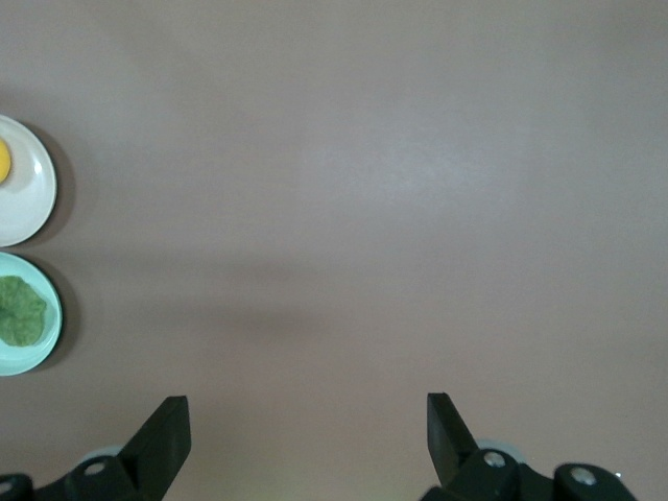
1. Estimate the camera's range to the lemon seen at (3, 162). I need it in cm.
It's 59.5cm away.
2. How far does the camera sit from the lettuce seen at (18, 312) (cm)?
Estimated at 63.8cm.
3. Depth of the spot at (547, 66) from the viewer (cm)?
59.0cm or so.
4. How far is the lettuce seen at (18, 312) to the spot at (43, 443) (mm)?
Around 230mm.
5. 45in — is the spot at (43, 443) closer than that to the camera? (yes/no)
Yes.
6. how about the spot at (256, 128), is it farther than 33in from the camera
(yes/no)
No.
